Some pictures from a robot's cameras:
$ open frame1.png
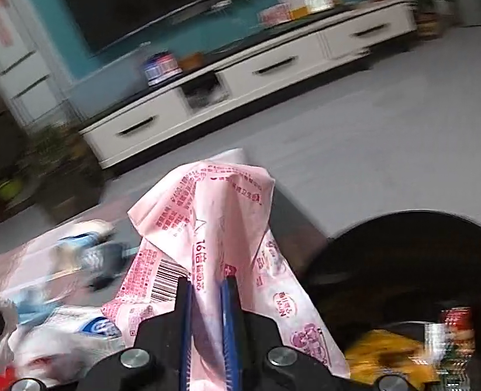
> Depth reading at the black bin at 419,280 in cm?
Looks like 36 cm.
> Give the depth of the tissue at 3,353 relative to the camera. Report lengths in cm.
It's roughly 17 cm from the lens.
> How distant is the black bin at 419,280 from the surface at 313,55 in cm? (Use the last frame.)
Straight line: 172 cm.
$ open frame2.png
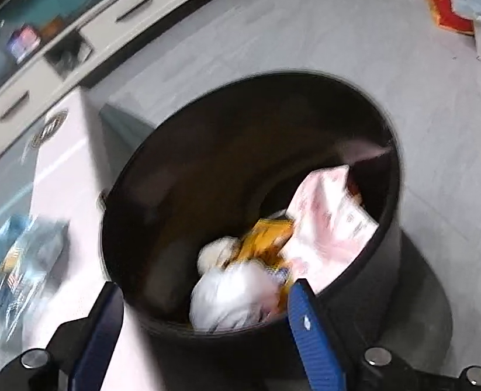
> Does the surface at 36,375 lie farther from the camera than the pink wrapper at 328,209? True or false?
False.
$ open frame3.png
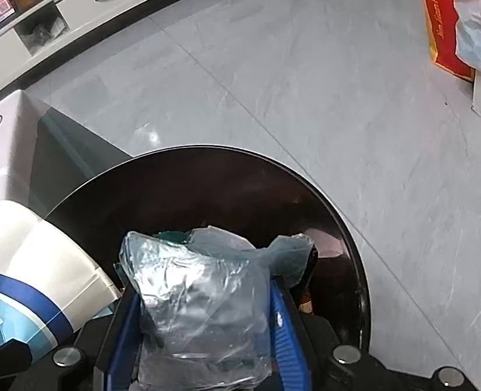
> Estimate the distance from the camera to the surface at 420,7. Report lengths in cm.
108 cm from the camera.
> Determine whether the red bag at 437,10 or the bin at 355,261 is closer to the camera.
It looks like the bin is nearer.
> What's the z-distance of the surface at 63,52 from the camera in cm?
About 158 cm from the camera.
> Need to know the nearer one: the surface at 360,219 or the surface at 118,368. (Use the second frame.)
The surface at 118,368.
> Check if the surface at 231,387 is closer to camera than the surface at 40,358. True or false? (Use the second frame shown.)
False.
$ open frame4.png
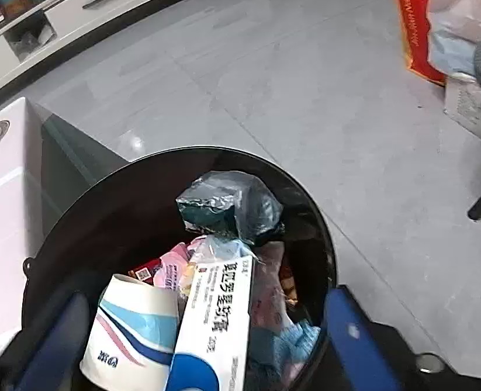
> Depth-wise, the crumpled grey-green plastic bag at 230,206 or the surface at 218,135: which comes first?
I'd say the crumpled grey-green plastic bag at 230,206.
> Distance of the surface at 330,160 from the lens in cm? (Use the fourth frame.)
81 cm.
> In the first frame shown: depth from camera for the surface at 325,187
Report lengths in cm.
Roughly 119 cm.
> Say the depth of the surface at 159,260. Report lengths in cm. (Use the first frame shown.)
The surface at 159,260 sits about 16 cm away.
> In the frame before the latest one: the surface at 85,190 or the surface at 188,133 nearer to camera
Pretty sure it's the surface at 85,190.
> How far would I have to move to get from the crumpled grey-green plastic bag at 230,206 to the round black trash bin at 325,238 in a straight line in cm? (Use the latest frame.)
Approximately 7 cm.
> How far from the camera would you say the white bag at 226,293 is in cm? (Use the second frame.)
About 27 cm.
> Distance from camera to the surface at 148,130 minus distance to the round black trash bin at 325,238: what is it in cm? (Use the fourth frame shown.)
85 cm.
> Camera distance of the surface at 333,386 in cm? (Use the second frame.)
7 cm or so.
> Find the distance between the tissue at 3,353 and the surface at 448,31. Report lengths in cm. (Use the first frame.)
approx 267 cm
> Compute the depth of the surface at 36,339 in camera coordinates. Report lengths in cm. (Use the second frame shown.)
Its depth is about 24 cm.
